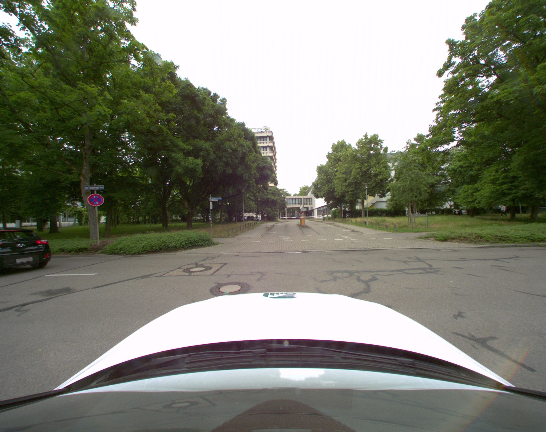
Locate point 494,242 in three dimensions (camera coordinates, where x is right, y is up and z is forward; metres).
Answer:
(10.32, -1.30, 9.69)

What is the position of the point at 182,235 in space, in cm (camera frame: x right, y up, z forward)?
(-498, -107, 1084)

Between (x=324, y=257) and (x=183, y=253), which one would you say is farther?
(x=183, y=253)

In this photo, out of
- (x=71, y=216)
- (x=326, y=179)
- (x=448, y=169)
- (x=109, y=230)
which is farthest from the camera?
(x=71, y=216)

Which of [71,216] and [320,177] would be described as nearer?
[320,177]

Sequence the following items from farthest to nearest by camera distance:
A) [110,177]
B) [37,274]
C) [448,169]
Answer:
[448,169], [110,177], [37,274]

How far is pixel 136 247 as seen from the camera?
9.70 metres

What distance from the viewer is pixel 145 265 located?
7197 millimetres

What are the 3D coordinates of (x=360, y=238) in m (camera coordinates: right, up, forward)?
(5.14, -1.44, 12.49)

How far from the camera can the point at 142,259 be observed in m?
8.35

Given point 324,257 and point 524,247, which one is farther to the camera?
point 524,247

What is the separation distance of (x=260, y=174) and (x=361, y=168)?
46.3 ft

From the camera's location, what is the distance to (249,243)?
11.6m

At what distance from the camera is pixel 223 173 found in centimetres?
1540

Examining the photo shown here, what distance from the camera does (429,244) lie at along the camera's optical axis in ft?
32.6

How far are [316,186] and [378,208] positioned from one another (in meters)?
13.5

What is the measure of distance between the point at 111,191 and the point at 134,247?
8.71m

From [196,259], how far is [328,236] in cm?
865

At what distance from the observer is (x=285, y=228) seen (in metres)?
21.2

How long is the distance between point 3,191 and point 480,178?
45.7 metres

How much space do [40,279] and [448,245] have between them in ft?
50.2

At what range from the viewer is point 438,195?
30.1 m

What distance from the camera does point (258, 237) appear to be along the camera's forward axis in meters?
14.4
